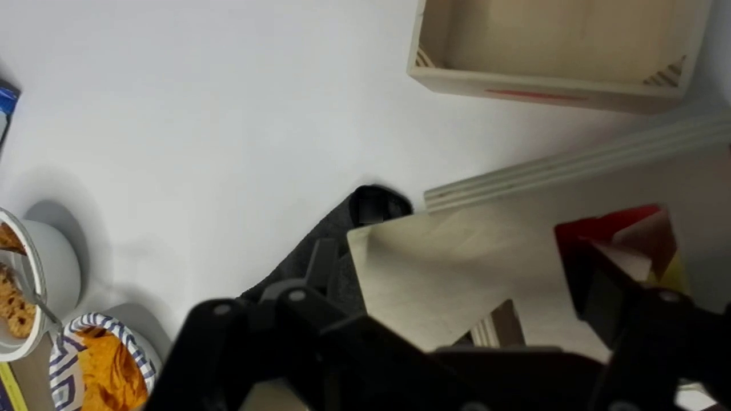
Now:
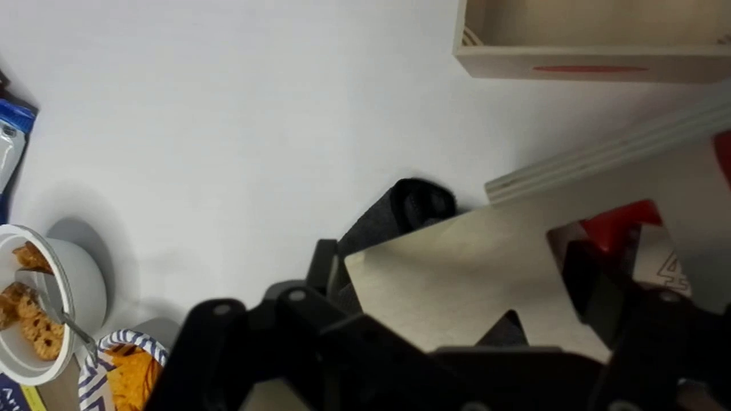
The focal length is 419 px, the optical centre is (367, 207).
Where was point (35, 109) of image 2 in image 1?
[18, 91]
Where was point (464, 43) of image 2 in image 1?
[417, 64]
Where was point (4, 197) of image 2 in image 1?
out of view
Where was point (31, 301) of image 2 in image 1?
[6, 280]
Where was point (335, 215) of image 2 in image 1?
[302, 214]
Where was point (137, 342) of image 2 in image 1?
[106, 326]
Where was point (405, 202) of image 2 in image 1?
[362, 208]
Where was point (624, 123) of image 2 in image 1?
[570, 145]
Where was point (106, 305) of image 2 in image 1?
[80, 288]
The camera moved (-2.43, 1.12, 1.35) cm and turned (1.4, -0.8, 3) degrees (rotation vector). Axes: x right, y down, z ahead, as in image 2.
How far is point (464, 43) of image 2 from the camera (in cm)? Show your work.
Same point in image 1: (417, 64)
Lens distortion: small
With the camera's turn undone = (417, 64) rotated by (-1.4, 0.8, -3) degrees = (415, 73)
Disparity in x = 415 − 464 = -49 px
Pixels from centre = 415 − 367 = 48 px
Depth = (focal length × move right − pixels from centre × move ahead) / disparity = (419 × (-2.43) − 48 × 1.35) / (-49) = (-1018.17 − 64.8) / (-49) = -1082.97 / (-49) = 22.1 cm
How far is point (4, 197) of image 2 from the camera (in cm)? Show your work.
Same point in image 1: out of view, so can't triangulate
Depth ≈ 50.9 cm
